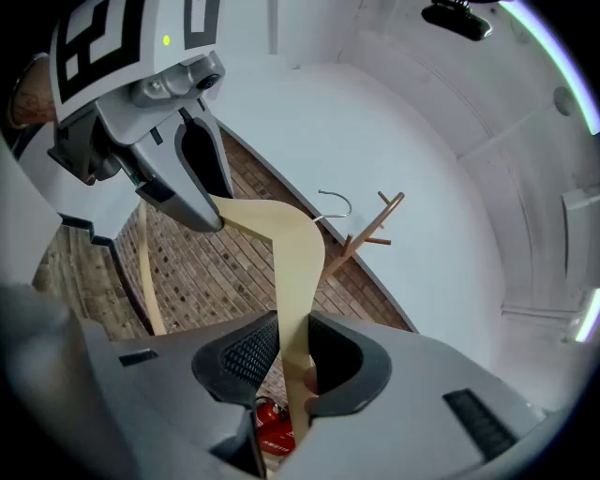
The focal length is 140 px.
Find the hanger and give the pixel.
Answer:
[294, 252]

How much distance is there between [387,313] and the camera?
0.734 meters

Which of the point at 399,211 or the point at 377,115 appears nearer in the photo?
the point at 399,211

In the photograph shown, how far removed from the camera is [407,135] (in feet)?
2.534

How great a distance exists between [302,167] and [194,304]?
3.209 feet

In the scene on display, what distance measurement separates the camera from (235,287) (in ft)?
2.342

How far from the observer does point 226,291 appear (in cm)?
70.5

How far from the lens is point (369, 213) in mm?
674

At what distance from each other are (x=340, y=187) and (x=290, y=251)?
668 mm

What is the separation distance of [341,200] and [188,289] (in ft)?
3.235

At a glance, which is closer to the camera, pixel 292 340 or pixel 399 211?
pixel 292 340

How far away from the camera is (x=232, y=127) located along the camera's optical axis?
708 millimetres

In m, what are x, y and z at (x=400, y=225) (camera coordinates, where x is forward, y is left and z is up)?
(0.674, -0.546, 0.076)

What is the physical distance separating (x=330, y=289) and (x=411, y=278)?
456 mm

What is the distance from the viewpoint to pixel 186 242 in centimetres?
71.5

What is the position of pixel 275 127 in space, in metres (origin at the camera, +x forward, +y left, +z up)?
(0.710, 0.148, 0.664)

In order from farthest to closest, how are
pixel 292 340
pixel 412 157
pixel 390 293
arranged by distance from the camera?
pixel 412 157
pixel 390 293
pixel 292 340

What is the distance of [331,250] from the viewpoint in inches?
30.61
